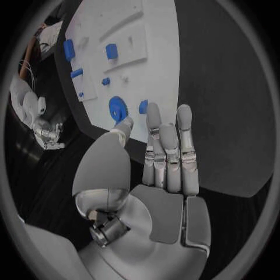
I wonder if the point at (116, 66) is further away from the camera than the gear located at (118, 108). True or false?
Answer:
False.
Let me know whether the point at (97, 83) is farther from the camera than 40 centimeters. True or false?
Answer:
False.
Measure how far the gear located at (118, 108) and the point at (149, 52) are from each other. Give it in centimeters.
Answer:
11.7 centimeters.
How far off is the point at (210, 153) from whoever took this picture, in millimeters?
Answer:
143 millimeters.
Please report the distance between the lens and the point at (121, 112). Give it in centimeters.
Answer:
18.3 centimeters.
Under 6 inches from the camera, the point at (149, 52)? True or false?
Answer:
True.
